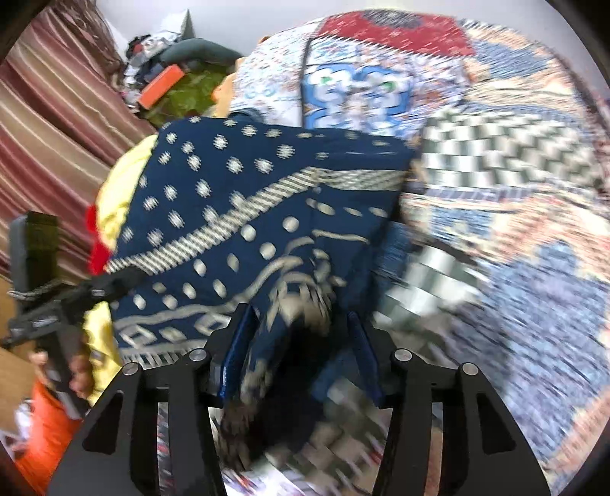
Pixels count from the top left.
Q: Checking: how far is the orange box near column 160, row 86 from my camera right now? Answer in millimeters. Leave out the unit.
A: 827
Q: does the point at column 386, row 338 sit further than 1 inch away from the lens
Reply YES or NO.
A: YES.
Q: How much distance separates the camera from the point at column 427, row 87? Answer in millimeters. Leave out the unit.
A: 190
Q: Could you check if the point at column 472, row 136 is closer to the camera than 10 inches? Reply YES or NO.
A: YES.
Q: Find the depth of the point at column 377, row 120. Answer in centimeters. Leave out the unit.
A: 23
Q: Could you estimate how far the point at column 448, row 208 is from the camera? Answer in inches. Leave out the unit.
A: 5
